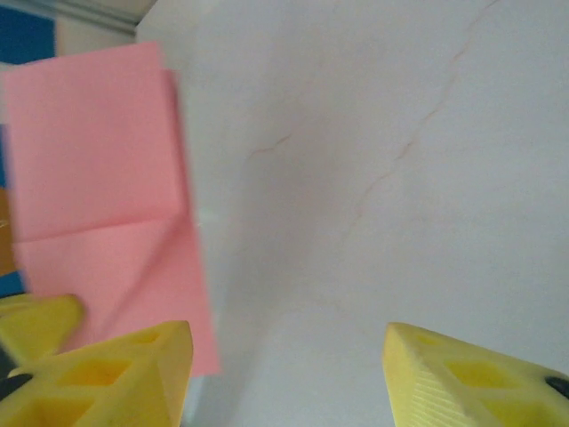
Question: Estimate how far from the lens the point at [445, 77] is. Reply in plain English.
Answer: The point at [445, 77] is at a depth of 214mm.

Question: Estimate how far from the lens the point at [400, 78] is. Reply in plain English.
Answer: The point at [400, 78] is at a depth of 238mm.

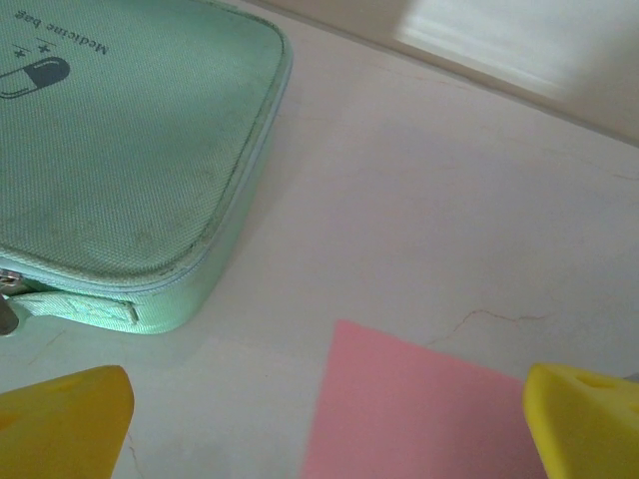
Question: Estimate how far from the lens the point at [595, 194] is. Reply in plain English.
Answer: The point at [595, 194] is at a depth of 429mm.

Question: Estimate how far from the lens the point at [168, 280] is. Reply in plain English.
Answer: The point at [168, 280] is at a depth of 178mm.

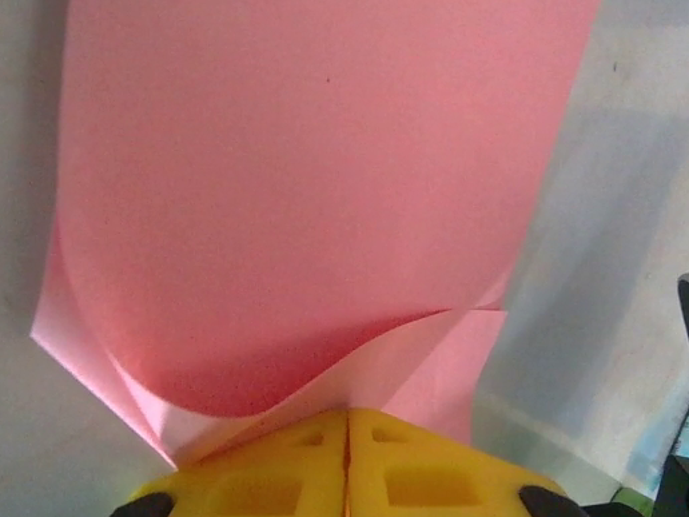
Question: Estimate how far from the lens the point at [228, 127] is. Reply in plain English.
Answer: The point at [228, 127] is at a depth of 61mm.

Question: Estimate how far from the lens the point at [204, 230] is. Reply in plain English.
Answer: The point at [204, 230] is at a depth of 63mm.

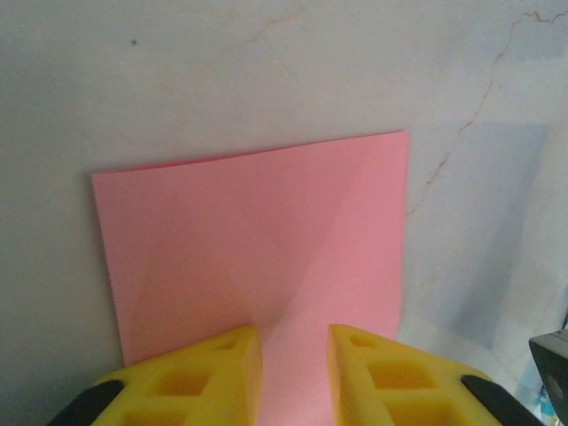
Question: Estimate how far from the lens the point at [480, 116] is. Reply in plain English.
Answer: The point at [480, 116] is at a depth of 147mm.

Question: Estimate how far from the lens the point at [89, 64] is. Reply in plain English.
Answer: The point at [89, 64] is at a depth of 56mm.

